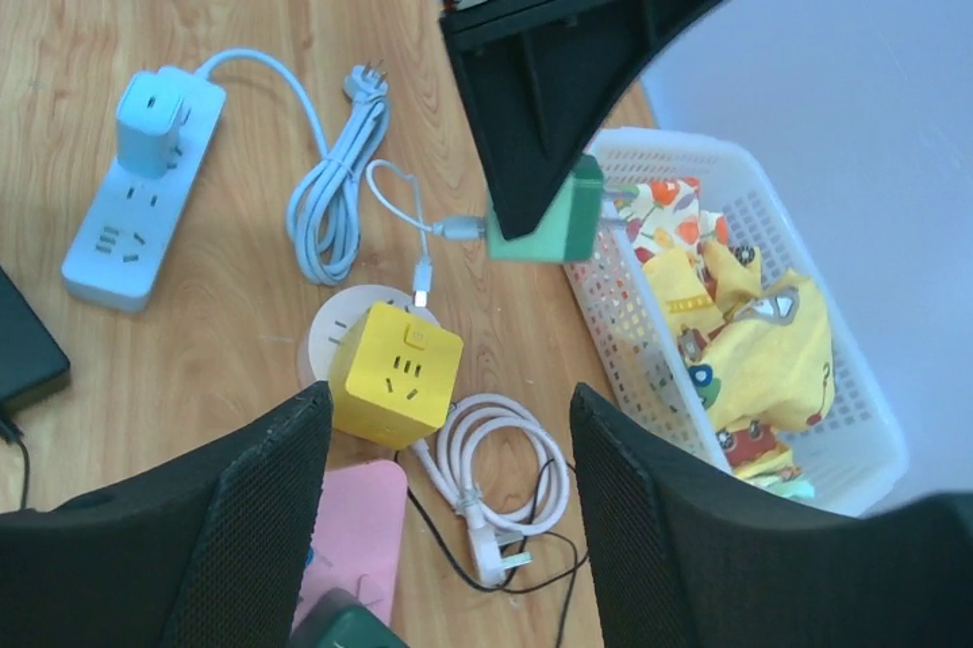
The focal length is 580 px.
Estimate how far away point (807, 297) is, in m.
0.471
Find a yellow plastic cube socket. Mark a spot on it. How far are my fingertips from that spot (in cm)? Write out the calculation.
Where the fingertips would meet: at (449, 396), depth ≈ 14.9 cm
Yellow plastic cube socket: at (392, 374), depth ≈ 31.2 cm
Ahead = object depth − fingertip depth = 31.2 − 14.9 = 16.3 cm
Right of the fingertips ≈ -3.7 cm
Down from the fingertips ≈ 1.0 cm
Distance = √(ahead² + right² + down²) = √(16.3² + (-3.7)² + 1.0²) = 16.7 cm
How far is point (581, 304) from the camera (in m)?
0.519
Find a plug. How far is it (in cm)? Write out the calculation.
Location: (150, 111)
Opposite edges: (135, 173), (162, 77)
Size in pixels = √((162 − 135)² + (173 − 77)²) = 100 px
True size ≈ 5.8 cm
Depth = focal length × true size ÷ size in pixels = 580 × 5.8 ÷ 100 = 33.6 cm
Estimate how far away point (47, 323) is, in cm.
31.8
